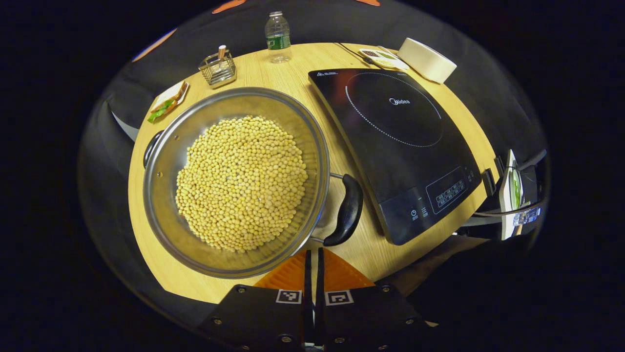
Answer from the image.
Between the cooktop at (395,142) and pixel (242,193), the distance is 223mm.
Relative to the camera, the table at (273,73) sits at a depth of 296mm.
In the comparison between pixel (339,235) and the cooktop at (395,142), the closer to the camera is pixel (339,235).
